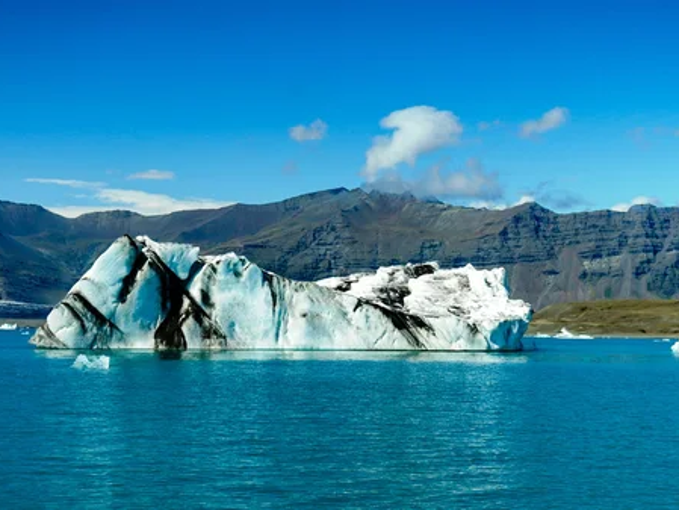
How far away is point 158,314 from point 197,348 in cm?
451

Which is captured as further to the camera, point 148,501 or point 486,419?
point 486,419

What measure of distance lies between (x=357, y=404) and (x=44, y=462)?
61.0 feet

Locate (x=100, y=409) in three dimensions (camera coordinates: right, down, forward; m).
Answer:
(-10.33, 6.68, 41.70)

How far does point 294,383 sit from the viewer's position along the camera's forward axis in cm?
5591

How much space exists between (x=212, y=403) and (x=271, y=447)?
41.8ft

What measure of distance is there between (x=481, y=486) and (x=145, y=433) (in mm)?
13875

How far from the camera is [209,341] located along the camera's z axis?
261ft

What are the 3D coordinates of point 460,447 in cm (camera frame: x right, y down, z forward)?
(419, 666, 3314)

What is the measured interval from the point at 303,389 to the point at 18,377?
18966mm

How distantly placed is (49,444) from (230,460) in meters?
6.87

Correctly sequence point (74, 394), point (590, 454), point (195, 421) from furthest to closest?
point (74, 394), point (195, 421), point (590, 454)

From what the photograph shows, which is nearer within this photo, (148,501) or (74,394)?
(148,501)

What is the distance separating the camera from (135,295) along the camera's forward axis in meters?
75.9

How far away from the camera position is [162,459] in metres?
29.8

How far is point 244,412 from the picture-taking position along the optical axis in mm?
41597

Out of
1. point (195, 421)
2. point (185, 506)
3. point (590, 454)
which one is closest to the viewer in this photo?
point (185, 506)

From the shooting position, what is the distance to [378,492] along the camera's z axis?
25.4 metres

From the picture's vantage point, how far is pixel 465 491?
84.8ft

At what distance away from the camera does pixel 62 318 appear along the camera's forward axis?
77491mm

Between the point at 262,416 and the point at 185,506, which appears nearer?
the point at 185,506

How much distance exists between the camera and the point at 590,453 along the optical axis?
32.2 meters

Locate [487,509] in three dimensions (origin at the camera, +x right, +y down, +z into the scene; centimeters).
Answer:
(371, 635, 2389)
